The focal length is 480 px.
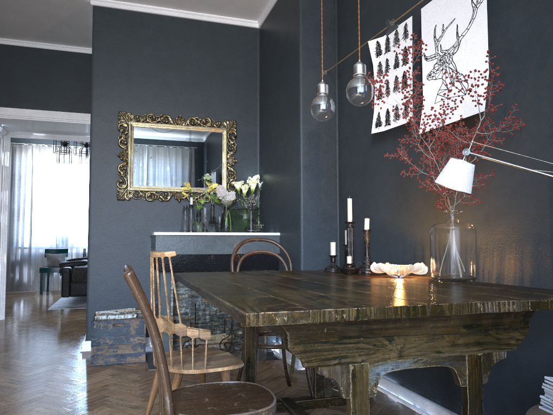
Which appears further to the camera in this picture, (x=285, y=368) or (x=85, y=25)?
(x=85, y=25)

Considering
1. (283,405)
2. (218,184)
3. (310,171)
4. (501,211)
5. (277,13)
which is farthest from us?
(218,184)

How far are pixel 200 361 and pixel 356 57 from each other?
2302 mm

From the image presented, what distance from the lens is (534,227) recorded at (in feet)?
6.07

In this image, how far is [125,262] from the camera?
4108mm

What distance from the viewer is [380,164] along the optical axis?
9.75 feet

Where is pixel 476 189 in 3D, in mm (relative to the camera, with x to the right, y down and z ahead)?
(902, -116, 2165)

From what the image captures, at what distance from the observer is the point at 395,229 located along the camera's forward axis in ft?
9.19

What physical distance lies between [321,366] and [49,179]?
360 inches

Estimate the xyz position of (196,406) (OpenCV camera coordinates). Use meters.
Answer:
(-0.24, 0.57, 1.42)

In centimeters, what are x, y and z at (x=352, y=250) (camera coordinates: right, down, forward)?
(42, 19, 262)

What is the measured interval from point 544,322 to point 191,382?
209 centimetres

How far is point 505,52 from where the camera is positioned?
2.01 metres

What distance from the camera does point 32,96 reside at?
5006 mm

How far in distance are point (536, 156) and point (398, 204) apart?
38.7 inches

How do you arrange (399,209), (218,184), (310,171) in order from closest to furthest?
(399,209)
(310,171)
(218,184)

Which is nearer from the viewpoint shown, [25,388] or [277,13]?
[25,388]

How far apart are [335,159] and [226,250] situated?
1102mm

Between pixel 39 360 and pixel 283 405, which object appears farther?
pixel 39 360

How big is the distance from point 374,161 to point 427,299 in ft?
5.99

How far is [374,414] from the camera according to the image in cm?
247

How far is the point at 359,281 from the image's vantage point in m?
1.98

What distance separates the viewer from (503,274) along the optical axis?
200cm
